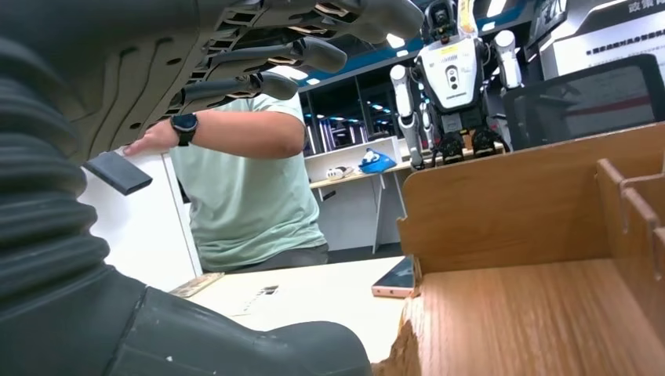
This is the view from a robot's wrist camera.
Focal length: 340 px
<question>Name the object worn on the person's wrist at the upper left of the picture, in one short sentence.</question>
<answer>It is a dark wristwatch.</answer>
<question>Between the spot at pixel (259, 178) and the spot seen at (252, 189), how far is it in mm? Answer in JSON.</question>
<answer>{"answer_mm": 33}</answer>
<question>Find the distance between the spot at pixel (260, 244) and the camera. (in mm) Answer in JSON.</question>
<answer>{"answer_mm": 899}</answer>
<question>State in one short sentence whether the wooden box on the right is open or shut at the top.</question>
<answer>The wooden box is open at the top.</answer>
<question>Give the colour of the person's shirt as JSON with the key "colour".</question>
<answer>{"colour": "light green"}</answer>
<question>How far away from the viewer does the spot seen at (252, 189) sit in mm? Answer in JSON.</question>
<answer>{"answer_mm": 906}</answer>
